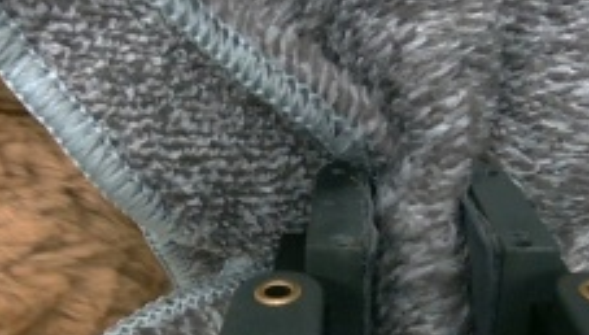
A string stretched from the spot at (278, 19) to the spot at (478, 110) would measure 36 millimetres.
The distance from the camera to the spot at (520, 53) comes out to 100 millimetres.
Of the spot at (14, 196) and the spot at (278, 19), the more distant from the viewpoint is the spot at (14, 196).
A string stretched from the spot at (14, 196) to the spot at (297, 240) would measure 86 millimetres.
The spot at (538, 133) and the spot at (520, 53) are 15 millimetres apart.
